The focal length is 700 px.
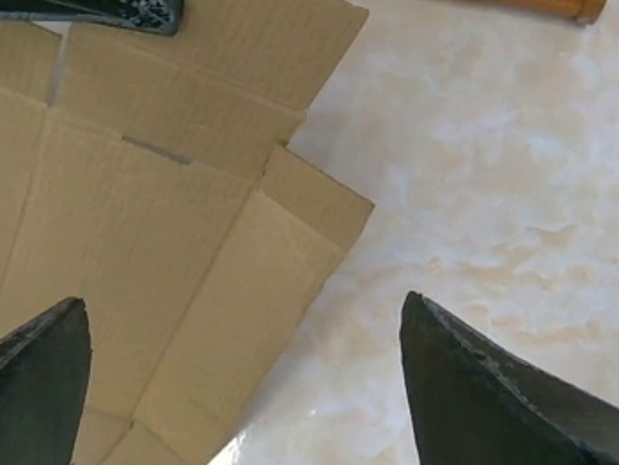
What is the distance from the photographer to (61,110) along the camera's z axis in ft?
0.84

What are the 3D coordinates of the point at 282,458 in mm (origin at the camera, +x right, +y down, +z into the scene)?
(-15, 124, 386)

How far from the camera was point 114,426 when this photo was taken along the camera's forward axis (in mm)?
367

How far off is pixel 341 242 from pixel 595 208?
0.21 metres

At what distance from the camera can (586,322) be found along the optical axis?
397 millimetres

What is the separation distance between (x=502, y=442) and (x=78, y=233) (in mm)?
232

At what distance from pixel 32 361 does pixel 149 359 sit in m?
0.23

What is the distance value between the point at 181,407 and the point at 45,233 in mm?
113

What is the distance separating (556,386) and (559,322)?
31.6 cm

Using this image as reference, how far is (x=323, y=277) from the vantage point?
285mm

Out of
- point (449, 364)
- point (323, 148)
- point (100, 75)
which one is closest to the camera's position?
point (449, 364)

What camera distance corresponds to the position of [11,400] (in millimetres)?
96

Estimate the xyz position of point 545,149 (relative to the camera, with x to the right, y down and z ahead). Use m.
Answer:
(0.140, -0.050, 0.423)

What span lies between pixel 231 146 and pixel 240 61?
0.04 m

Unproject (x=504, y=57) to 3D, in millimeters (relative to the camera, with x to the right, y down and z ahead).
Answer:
(121, -109, 440)

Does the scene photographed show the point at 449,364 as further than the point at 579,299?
No

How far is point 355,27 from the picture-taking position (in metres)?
0.22

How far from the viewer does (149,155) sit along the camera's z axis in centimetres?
26.2

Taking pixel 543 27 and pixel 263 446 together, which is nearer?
pixel 263 446

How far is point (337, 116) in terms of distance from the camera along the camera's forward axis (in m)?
0.44

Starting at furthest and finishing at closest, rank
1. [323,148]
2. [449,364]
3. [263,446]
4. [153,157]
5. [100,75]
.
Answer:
[323,148] → [263,446] → [153,157] → [100,75] → [449,364]

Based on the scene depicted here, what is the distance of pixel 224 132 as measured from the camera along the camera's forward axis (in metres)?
0.25

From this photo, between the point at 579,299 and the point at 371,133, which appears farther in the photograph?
the point at 371,133
